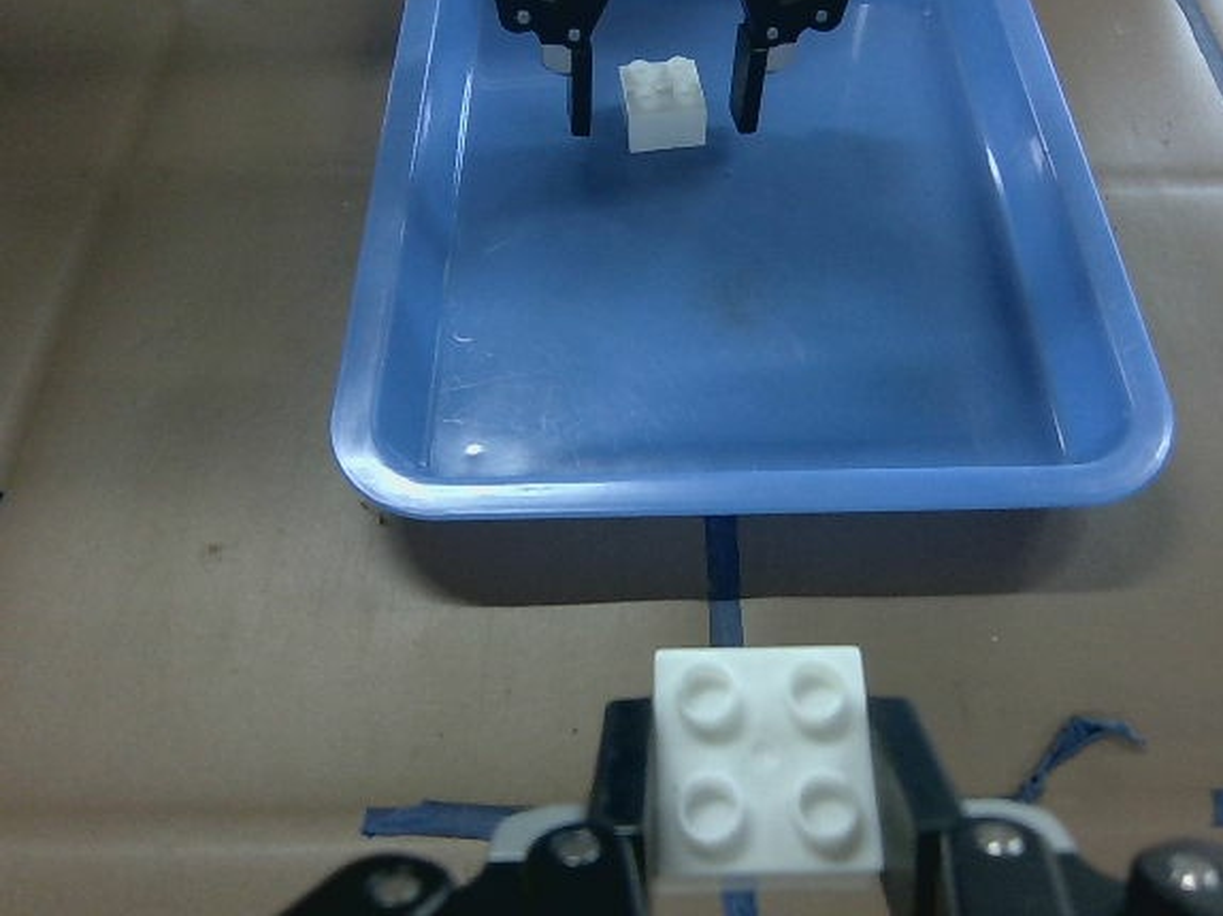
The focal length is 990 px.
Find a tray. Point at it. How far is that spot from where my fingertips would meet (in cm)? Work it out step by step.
Where the fingertips would meet: at (759, 761), depth ~ 16.0 cm
Tray: at (855, 307), depth ~ 37.0 cm
Forward = object depth - fingertip depth = 37.0 - 16.0 = 21.0 cm
Right of the fingertips ~ 5.1 cm
Down from the fingertips ~ -9.4 cm
Total distance = sqrt(forward**2 + right**2 + down**2) = sqrt(21.0**2 + 5.1**2 + (-9.4)**2) = 23.6 cm
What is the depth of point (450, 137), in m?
0.41
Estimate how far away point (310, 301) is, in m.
0.37
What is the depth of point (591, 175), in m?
0.40
